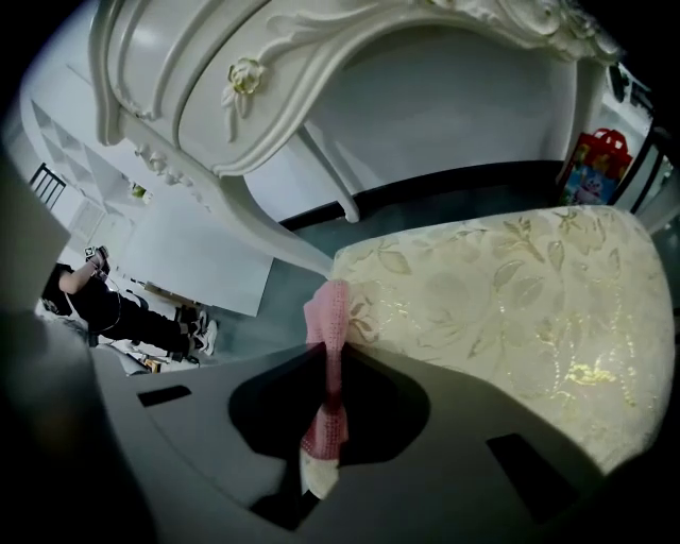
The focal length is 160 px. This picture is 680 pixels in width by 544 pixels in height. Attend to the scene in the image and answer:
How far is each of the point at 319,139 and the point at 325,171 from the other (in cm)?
12.8

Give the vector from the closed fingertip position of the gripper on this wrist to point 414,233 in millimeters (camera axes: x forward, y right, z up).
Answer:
(8, 66, 78)

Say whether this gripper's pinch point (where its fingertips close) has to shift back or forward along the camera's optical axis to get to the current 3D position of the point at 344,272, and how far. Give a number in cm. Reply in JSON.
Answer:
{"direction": "forward", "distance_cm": 2.8}

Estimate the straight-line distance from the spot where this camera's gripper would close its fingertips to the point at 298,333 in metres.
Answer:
0.675

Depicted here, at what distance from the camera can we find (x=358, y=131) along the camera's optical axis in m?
0.433

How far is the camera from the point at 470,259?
84mm

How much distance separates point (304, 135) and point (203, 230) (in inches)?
26.03

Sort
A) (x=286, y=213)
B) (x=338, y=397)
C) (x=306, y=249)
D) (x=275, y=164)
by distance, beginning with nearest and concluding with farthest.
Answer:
1. (x=338, y=397)
2. (x=306, y=249)
3. (x=275, y=164)
4. (x=286, y=213)

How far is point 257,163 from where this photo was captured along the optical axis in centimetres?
13.2

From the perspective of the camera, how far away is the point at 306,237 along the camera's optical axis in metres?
0.909

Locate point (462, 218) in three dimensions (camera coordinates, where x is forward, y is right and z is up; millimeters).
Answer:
(496, 462, 178)

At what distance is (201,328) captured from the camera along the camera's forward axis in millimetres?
1251

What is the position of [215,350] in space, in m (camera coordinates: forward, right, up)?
(1.003, -0.978, -0.667)

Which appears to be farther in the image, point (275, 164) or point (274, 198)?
point (274, 198)

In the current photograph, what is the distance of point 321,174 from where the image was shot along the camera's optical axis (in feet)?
1.676

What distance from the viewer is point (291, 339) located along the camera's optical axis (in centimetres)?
70.7

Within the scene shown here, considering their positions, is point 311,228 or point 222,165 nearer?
point 222,165

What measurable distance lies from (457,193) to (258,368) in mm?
786

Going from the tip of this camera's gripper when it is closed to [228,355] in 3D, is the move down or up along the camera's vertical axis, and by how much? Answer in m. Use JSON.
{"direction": "down", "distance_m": 0.561}

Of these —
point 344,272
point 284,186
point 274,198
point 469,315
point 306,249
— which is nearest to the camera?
point 469,315

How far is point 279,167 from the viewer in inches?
23.78

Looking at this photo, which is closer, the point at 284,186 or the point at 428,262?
the point at 428,262

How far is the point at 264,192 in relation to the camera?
0.758m

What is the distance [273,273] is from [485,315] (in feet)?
3.299

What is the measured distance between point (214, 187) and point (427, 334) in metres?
0.303

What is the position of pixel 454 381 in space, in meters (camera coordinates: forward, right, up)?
(0.053, 0.051, -0.051)

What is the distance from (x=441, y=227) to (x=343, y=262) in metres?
0.085
